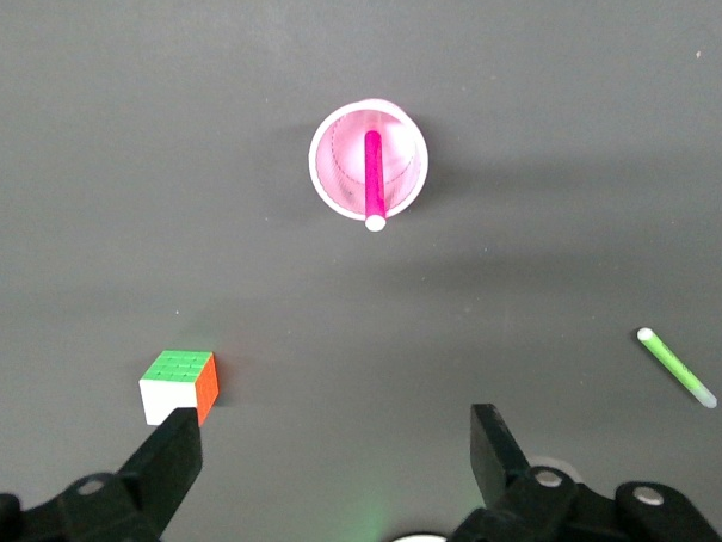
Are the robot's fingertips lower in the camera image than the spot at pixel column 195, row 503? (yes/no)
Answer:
no
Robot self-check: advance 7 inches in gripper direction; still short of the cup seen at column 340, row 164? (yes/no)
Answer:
yes
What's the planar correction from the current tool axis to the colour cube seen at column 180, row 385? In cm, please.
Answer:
left 18.5 centimeters / down 9.6 centimeters
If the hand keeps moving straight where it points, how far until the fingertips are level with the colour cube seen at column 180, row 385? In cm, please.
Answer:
31.2 centimeters
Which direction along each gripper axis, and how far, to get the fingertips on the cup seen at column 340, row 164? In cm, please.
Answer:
left 1.4 centimeters / up 12.8 centimeters / forward 27.6 centimeters
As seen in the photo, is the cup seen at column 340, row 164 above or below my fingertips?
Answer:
above
